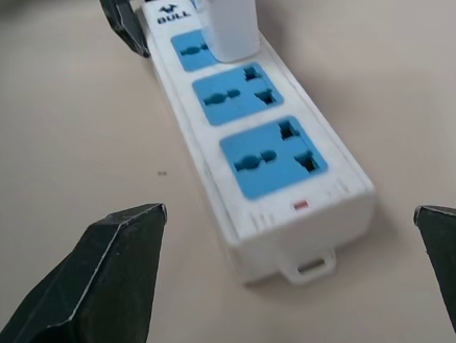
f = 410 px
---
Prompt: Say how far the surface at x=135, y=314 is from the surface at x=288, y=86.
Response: 12.9 centimetres

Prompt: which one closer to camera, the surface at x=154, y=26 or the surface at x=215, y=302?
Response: the surface at x=215, y=302

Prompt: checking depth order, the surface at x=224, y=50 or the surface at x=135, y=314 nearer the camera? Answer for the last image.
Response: the surface at x=135, y=314

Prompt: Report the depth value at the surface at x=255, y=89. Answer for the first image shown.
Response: 18.3 centimetres

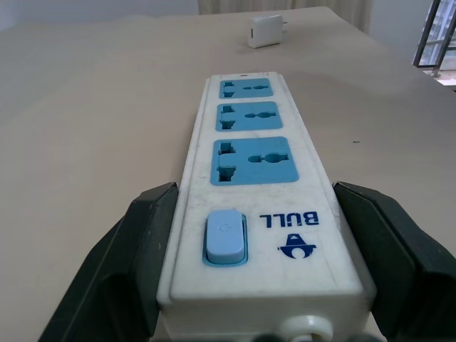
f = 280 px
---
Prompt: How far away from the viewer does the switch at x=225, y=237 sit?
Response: 7.9 centimetres

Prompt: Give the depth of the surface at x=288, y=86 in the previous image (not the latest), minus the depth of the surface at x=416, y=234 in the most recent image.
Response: 11.8 centimetres

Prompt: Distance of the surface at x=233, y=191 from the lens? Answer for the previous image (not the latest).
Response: 15.0 centimetres

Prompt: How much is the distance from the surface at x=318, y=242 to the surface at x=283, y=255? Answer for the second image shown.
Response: 1.1 centimetres

